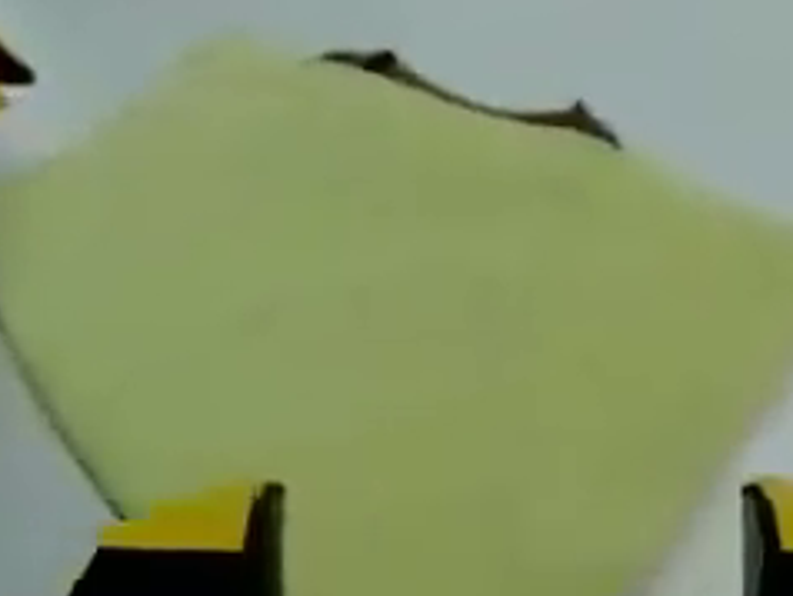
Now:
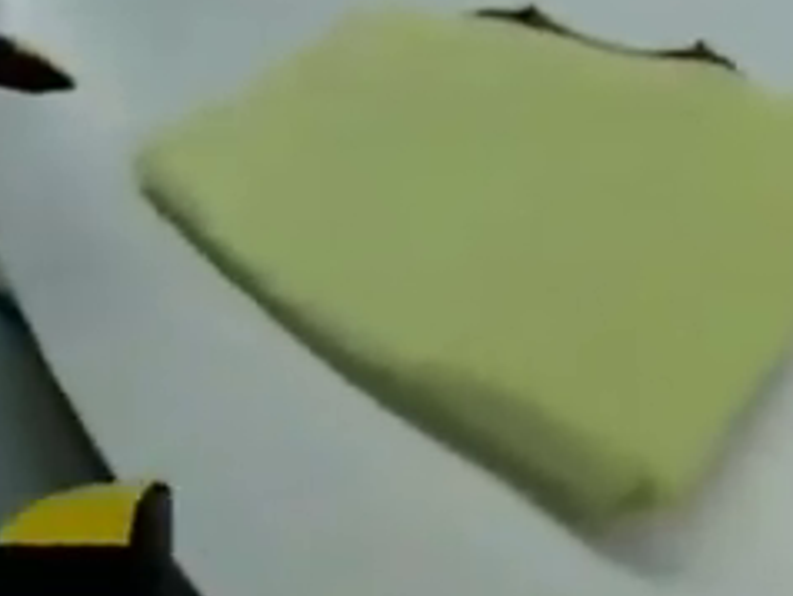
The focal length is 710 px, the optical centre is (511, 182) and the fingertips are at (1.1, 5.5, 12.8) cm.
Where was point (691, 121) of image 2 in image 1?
[554, 214]
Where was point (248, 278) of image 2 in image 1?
[37, 384]
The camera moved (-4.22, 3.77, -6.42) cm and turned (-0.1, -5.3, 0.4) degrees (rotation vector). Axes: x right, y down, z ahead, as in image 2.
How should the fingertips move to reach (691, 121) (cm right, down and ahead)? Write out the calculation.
In image 1: (554, 214)
Lens distortion: small
With the camera's turn undone = (554, 214) rotated by (0.1, 5.3, -0.4) degrees = (621, 213)
Disparity in y = 213 − 121 = 92 px
Pixels from centre = 213 − 182 = 31 px
Depth = (focal length × move down − pixels from centre × move ahead) / disparity = (710 × 3.77 − 31 × (-6.42)) / 92 = (2676.7 − (-199.02)) / 92 = 2875.72 / 92 = 31.3 cm
Right of the camera ≈ 8.1 cm
Down from the camera ≈ -2.8 cm
From the fingertips = (right, down, depth) − fingertips = (8.1, -2.8, 31.3) − (1.1, 5.5, 12.8) = (7.0, -8.3, 18.5) cm
Between the fingers? no
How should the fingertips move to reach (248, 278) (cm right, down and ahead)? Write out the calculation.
In image 1: (37, 384)
Lens distortion: too large to triangulate
Depth by eye ≈ 30.3 cm
Right of the camera ≈ -11.9 cm
Down from the camera ≈ 4.3 cm
From the fingertips = (right, down, depth) − fingertips = (-11.9, 4.3, 30.3) − (1.1, 5.5, 12.8) = (-13.0, -1.2, 17.5) cm
Between the fingers? no
